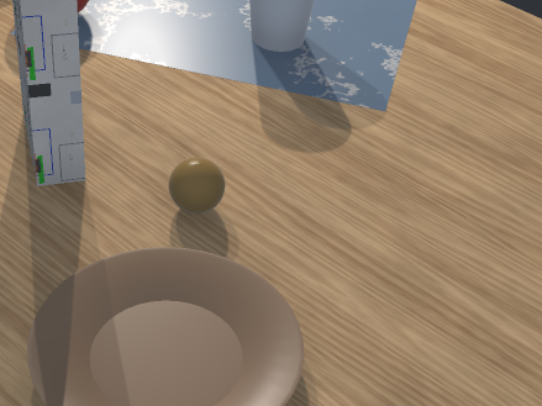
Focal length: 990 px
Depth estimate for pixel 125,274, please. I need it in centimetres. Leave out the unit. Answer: 63
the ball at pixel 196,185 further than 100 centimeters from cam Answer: No.
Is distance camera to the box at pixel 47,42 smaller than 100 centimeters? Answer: Yes.
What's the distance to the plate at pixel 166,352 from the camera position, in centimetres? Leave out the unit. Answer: 60
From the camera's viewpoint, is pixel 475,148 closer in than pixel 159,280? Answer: No.
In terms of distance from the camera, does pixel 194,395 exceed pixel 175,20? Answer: No.
